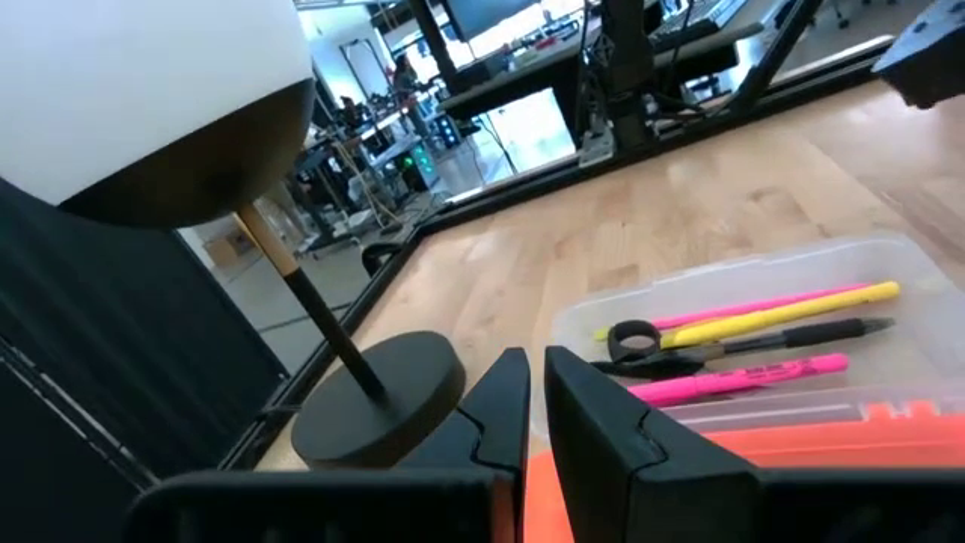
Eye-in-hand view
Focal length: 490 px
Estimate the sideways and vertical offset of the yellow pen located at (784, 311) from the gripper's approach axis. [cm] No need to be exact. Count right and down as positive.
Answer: [+17, +7]
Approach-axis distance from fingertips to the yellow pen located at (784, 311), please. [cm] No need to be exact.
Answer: 18
